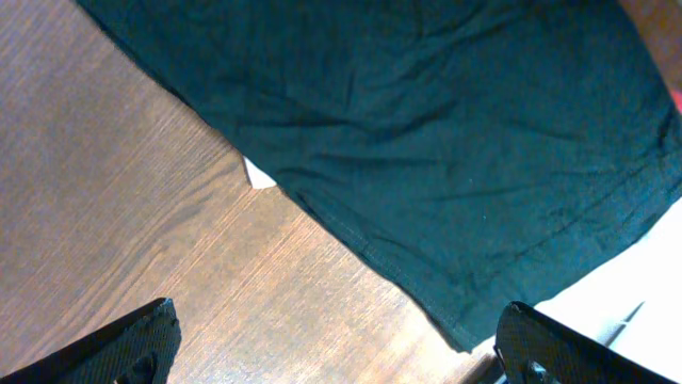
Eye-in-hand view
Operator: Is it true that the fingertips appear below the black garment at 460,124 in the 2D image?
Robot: Yes.
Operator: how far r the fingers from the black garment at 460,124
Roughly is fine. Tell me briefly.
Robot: The black garment at 460,124 lies roughly 26 centimetres from the fingertips.
